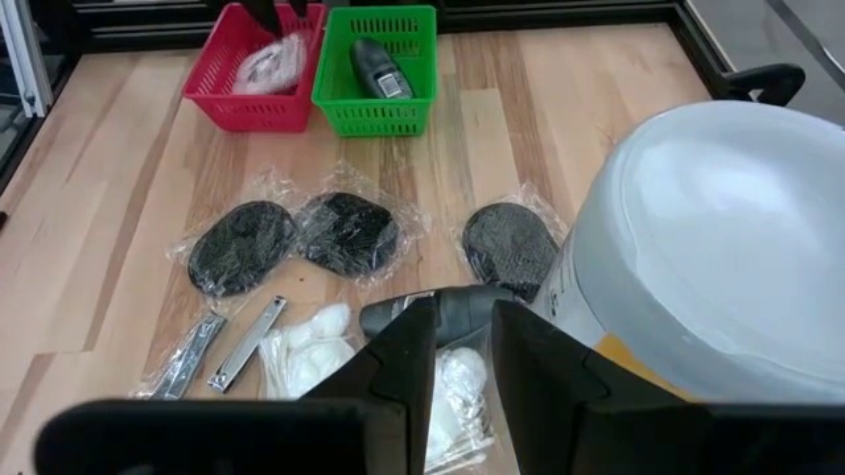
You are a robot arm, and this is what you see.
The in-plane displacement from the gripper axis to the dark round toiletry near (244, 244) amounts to 0.16 metres to the left and 0.08 metres down.
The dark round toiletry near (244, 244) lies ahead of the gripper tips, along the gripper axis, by 0.24 metres.
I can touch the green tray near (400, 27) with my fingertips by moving 0.04 metres to the left, 0.11 metres up and 0.42 metres forward.
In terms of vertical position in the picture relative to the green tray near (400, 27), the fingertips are further down.
